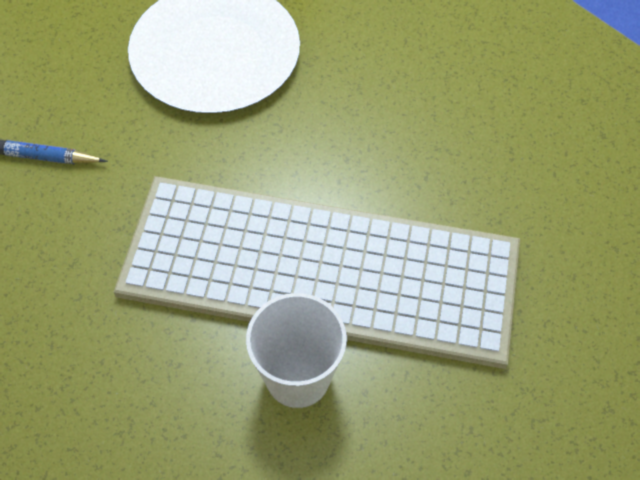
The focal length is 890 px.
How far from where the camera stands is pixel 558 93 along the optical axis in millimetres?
941

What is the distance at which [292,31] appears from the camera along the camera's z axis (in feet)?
3.160

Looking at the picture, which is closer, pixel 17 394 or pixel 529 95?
pixel 17 394

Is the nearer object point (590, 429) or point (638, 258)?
point (590, 429)

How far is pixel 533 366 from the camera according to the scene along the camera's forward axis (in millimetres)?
785

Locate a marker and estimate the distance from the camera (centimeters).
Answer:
(46,153), 88.1 centimeters

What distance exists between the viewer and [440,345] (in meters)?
0.779

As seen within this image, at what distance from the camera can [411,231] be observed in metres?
0.838

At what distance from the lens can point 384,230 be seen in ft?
2.738

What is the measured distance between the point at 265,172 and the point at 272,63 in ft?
0.440

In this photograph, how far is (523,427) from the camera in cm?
75.7

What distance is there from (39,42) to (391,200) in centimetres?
42.9

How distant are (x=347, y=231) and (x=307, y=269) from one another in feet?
0.186

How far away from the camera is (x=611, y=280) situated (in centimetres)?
82.8

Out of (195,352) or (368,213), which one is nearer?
(195,352)

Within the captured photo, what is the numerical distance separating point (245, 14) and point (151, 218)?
0.927ft

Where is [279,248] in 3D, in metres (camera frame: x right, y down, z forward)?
(-0.038, 0.008, 0.824)

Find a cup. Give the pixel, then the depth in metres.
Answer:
(296, 347), 0.785 metres

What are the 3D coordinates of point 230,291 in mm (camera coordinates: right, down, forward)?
(-81, 47, 801)
